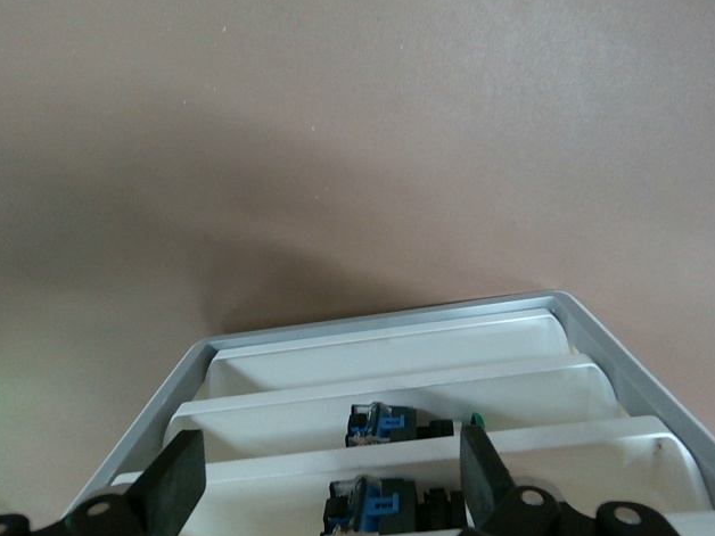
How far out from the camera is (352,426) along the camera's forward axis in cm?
25.1

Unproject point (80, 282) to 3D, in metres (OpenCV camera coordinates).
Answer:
(-0.217, 0.012, 0.345)

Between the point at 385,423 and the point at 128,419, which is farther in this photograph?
the point at 128,419

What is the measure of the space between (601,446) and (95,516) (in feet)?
0.575

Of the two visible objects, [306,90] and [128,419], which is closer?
[306,90]

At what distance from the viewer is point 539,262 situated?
1.028 ft

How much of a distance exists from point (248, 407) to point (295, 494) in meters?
0.081

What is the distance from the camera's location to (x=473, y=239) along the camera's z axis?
311 millimetres

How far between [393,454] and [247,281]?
0.189 meters

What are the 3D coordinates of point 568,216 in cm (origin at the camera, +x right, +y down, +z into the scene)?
(14.4, -3.5, 29.9)

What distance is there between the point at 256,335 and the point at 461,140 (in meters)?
0.203

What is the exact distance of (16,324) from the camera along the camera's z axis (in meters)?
0.363

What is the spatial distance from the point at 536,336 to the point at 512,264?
53 millimetres

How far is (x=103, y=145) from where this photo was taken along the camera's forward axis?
0.303 metres

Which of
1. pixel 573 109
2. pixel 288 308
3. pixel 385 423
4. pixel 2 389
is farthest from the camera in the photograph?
pixel 2 389

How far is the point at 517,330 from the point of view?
0.307 m

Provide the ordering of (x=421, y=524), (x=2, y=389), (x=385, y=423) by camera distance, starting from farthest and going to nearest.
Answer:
(x=2, y=389)
(x=385, y=423)
(x=421, y=524)

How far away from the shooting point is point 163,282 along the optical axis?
0.340 meters

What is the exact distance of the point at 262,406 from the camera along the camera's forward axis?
0.864 feet

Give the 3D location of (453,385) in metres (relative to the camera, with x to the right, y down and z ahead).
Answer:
(0.055, 0.067, 0.251)

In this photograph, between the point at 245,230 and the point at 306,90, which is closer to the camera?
the point at 306,90

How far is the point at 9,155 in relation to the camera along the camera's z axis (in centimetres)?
31.0

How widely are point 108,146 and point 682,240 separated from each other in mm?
401
